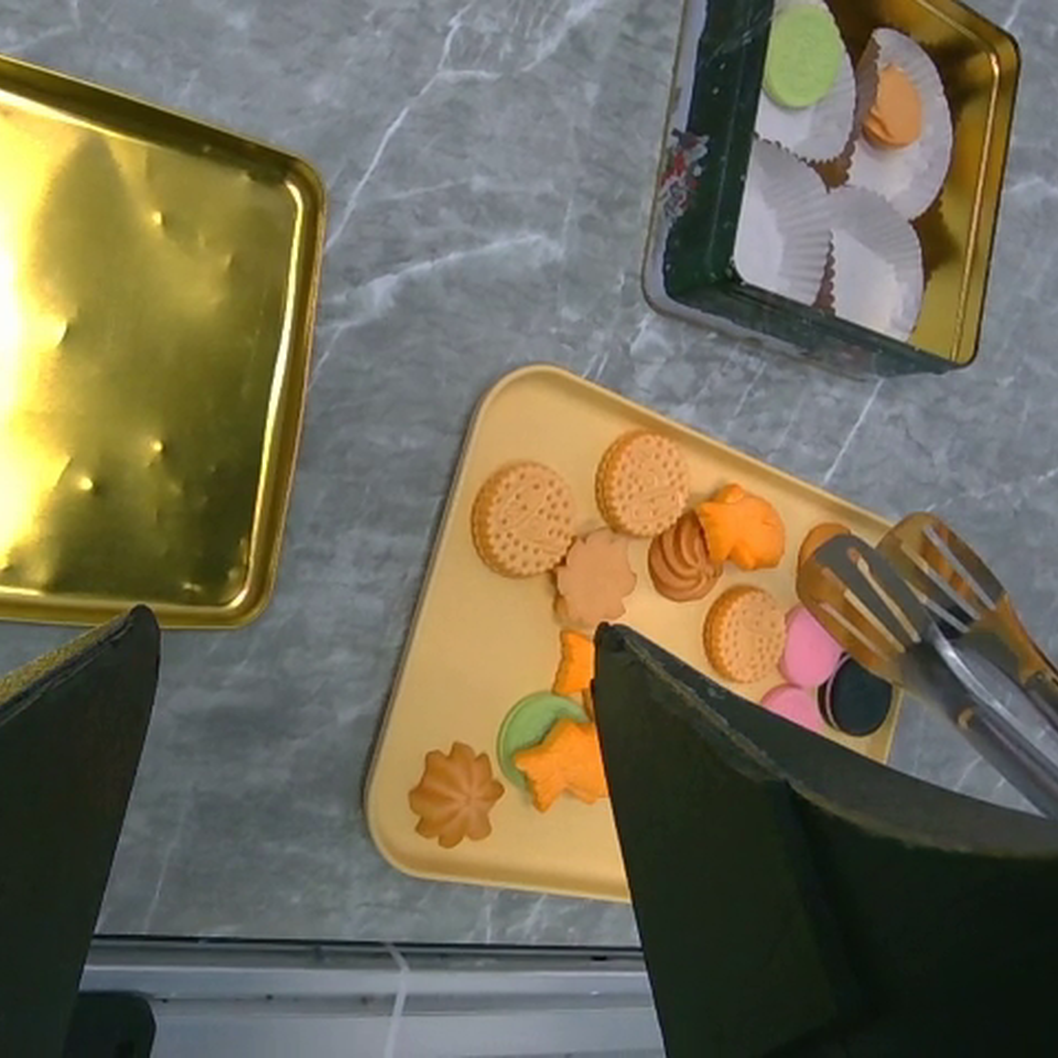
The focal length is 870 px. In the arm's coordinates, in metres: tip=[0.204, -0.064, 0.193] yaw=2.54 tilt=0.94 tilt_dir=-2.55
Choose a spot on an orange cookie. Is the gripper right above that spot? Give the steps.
Orange cookie: at (521, 516)
Spot straight below the gripper: (166, 564)
Error right in the image ≈ 0.144 m
Error up in the image ≈ 0.019 m
Image right, in the arm's axes = (cos(yaw), sin(yaw)) = (cos(2.54), sin(2.54)) = (-0.824, 0.566)
Image up, in the arm's axes = (-sin(yaw), cos(yaw)) = (-0.566, -0.824)
Move = error right × image right + error up × image up = 0.144 × (-0.824, 0.566) + 0.019 × (-0.566, -0.824) = (-0.129, 0.066) m
Target = tip + move = (0.204, -0.064) + (-0.129, 0.066) = (0.075, 0.002) m
Distance to move = √((-0.129)² + 0.066²) = 0.145 m
Lined up (within 0.02 m)? 0.145 ≥ 0.02, so no
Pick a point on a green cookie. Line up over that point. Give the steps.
Green cookie: at (538, 710)
Spot straight below the gripper: (166, 564)
Error right in the image ≈ 0.159 m
Error up in the image ≈ -0.067 m
Image right, in the arm's axes = (cos(yaw), sin(yaw)) = (cos(2.54), sin(2.54)) = (-0.824, 0.566)
Image up, in the arm's axes = (-sin(yaw), cos(yaw)) = (-0.566, -0.824)
Move = error right × image right + error up × image up = 0.159 × (-0.824, 0.566) + (-0.067) × (-0.566, -0.824) = (-0.093, 0.145) m
Target = tip + move = (0.204, -0.064) + (-0.093, 0.145) = (0.111, 0.081) m
Distance to move = √((-0.093)² + 0.145²) = 0.172 m
Already lined up (within 0.02 m)? 0.172 ≥ 0.02, so no
